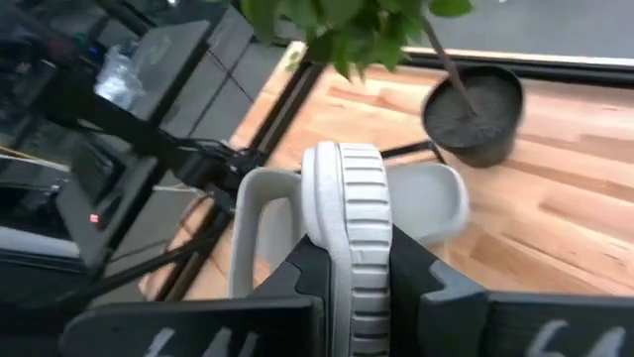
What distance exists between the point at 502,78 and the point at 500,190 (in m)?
0.15

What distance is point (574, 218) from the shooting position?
0.37 m

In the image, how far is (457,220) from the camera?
0.27 metres

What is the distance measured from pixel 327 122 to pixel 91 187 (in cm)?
86.4

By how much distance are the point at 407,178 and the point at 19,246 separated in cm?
331.4

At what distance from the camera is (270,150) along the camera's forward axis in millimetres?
736

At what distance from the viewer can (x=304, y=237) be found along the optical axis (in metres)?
0.09

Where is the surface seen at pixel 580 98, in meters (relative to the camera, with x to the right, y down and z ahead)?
(0.343, -0.108, 0.423)

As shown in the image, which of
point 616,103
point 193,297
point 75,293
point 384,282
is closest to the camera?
point 384,282

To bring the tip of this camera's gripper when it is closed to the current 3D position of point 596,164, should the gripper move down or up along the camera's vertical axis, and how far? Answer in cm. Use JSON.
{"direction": "up", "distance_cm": 3.7}

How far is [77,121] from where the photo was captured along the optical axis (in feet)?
1.59

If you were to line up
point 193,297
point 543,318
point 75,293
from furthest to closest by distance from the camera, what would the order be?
point 193,297, point 75,293, point 543,318

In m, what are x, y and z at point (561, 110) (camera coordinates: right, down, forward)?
(0.323, -0.094, 0.430)

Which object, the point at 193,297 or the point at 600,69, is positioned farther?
the point at 193,297

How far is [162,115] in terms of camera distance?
3.053ft

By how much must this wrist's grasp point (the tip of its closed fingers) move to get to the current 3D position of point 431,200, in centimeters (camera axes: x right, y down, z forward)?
(9.0, 0.1, 18.5)

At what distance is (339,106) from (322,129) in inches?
2.36

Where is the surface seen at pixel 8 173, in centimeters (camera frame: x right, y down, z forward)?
(-259.3, -5.7, 263.5)

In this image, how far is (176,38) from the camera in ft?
3.43

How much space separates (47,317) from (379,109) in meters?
0.68

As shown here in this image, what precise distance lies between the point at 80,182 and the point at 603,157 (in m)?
1.41

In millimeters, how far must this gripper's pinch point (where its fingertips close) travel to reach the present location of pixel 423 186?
213

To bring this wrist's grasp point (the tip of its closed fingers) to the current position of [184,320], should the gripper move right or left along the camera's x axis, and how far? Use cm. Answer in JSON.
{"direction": "left", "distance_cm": 2.6}

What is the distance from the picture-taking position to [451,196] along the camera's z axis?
0.28m

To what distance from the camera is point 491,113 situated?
39.3 centimetres

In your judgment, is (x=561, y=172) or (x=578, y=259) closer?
(x=578, y=259)
